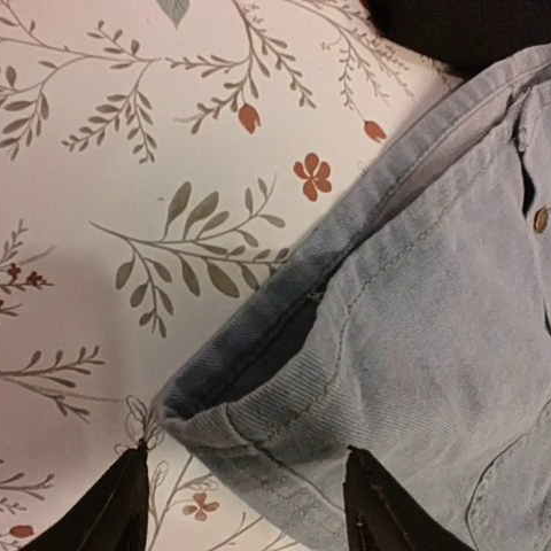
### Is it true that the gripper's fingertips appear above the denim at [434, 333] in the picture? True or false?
False.

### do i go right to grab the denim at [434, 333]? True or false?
True.

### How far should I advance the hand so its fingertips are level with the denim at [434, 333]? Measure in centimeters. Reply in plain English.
The forward offset of the denim at [434, 333] from the gripper's fingertips along the tool axis is 5.6 centimeters.

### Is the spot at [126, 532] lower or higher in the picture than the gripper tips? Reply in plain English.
In the picture, the spot at [126, 532] appears lower than the gripper tips.

